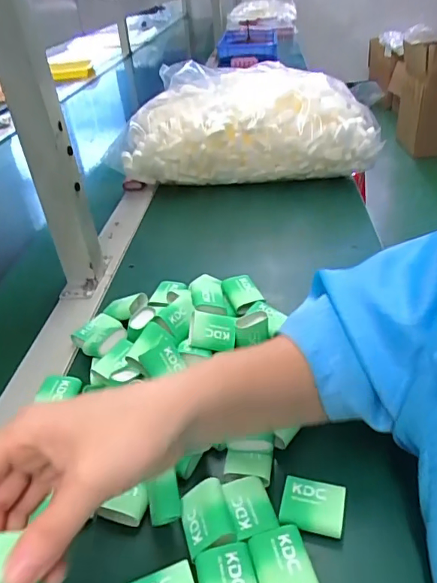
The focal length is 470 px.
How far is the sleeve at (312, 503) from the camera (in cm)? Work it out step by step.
Opposite edges: (280, 501), (344, 514)
Actual size ~ 4.5 cm
Size in the image = sqrt((344 - 280)**2 + (514 - 501)**2) = 65 px
Depth = focal length * actual size / size in the image = 470 * 4.5 / 65 = 32.5 cm
